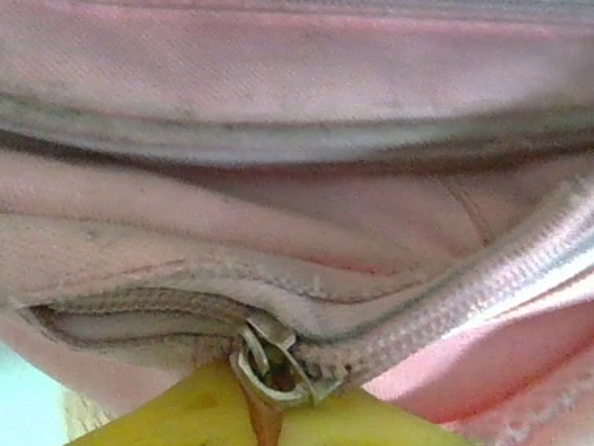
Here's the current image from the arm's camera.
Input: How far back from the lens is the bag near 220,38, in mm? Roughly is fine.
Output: 101
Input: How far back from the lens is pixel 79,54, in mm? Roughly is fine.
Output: 96
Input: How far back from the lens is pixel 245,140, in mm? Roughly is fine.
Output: 100
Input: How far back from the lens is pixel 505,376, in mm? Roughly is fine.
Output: 113
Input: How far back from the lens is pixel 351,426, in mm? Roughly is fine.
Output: 76
